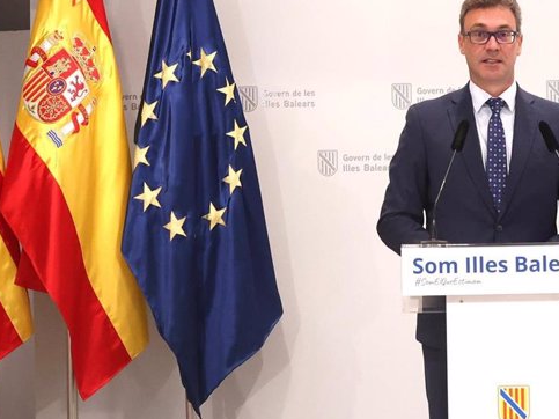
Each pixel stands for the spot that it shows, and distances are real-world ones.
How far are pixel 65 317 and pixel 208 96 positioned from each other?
1076mm

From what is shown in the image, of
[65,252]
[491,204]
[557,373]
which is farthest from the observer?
[65,252]

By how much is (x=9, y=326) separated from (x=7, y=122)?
5.14 ft

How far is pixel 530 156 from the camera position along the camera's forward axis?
2791 millimetres

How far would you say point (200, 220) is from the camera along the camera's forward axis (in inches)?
150

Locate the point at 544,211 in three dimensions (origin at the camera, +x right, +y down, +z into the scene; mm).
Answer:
(821, 5, 2793)

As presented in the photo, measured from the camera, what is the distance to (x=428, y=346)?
2.74 metres

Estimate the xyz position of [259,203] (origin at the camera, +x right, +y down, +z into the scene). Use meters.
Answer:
(-0.08, -0.03, 3.87)

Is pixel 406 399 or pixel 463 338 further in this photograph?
pixel 406 399

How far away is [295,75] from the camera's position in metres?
4.07

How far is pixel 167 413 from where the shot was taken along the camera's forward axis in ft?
13.7

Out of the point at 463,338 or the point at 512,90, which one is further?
the point at 512,90

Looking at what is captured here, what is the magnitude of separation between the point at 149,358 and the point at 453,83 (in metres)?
1.84

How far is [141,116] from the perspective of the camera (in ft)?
12.5

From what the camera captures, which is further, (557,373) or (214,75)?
(214,75)

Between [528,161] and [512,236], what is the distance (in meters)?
0.24

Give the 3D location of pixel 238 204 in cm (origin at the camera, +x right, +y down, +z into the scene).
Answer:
(-17, -2, 381)

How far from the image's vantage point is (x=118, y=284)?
3.77m

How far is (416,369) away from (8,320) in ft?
5.69

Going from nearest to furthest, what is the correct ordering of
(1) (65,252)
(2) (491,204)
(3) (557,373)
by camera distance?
(3) (557,373)
(2) (491,204)
(1) (65,252)

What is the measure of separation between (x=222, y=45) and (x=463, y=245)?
6.42 ft

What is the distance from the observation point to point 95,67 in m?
3.83

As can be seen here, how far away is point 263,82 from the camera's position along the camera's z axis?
13.4 ft
